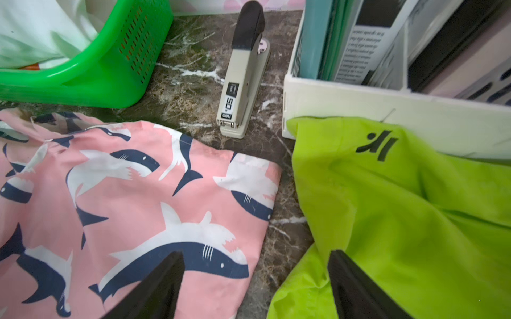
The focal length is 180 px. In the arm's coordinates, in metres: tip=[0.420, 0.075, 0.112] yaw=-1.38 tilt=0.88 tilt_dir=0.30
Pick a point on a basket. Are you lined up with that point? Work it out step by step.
Basket: at (103, 79)
Going straight down, the gripper lands at: (266, 252)
Error right in the image ≈ -0.180 m
Error up in the image ≈ 0.167 m
Image right, in the arm's axes = (cos(yaw), sin(yaw)) = (cos(-1.38), sin(-1.38)) = (0.190, -0.982)
Image up, in the arm's axes = (-sin(yaw), cos(yaw)) = (0.982, 0.190)
Move = error right · image right + error up · image up = -0.180 · (0.190, -0.982) + 0.167 · (0.982, 0.190) = (0.130, 0.208) m
New position = tip + move = (0.420, 0.075) + (0.130, 0.208) = (0.550, 0.283) m
Distance to move = √(0.130² + 0.208²) = 0.245 m
Lined up (within 0.02 m)? 0.245 ≥ 0.02, so no
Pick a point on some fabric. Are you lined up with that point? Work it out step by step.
Fabric: at (403, 205)
Going straight down, the gripper lands at: (266, 252)
Error right in the image ≈ 0.121 m
Error up in the image ≈ 0.038 m
Image right, in the arm's axes = (cos(yaw), sin(yaw)) = (cos(-1.38), sin(-1.38)) = (0.190, -0.982)
Image up, in the arm's axes = (-sin(yaw), cos(yaw)) = (0.982, 0.190)
Move = error right · image right + error up · image up = 0.121 · (0.190, -0.982) + 0.038 · (0.982, 0.190) = (0.060, -0.112) m
New position = tip + move = (0.420, 0.075) + (0.060, -0.112) = (0.480, -0.037) m
Distance to move = √(0.060² + (-0.112)²) = 0.127 m
Lined up (within 0.02 m)? 0.127 ≥ 0.02, so no
